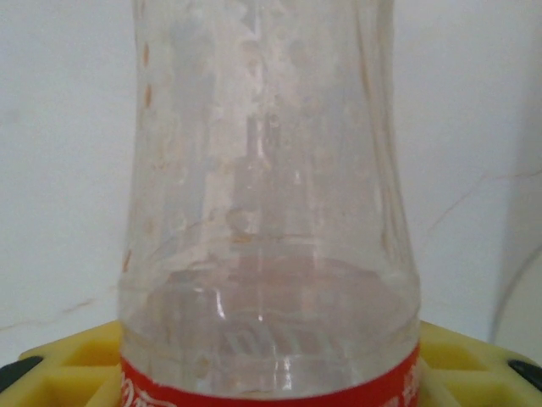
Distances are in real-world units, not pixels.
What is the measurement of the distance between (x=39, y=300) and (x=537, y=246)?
0.967 ft

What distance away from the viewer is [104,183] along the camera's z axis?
189mm

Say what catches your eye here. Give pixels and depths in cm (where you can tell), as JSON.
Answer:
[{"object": "red label band", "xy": [269, 402]}, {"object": "held bottle", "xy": [269, 211], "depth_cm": 20.1}]

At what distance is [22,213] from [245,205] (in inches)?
4.97

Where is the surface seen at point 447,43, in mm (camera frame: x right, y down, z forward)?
(110, -99, 203)

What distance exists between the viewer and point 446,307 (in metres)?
0.20

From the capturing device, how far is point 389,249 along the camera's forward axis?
0.20m

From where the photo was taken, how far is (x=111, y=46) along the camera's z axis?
0.19 meters

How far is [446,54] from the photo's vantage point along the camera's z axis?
203 mm

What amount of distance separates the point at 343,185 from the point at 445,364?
0.475ft

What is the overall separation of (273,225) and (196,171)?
56 millimetres

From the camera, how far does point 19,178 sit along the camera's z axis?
0.614 ft

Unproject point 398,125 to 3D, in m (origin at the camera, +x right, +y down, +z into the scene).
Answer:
(0.078, -0.047, 0.200)

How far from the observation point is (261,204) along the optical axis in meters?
0.20

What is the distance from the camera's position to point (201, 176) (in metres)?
0.20
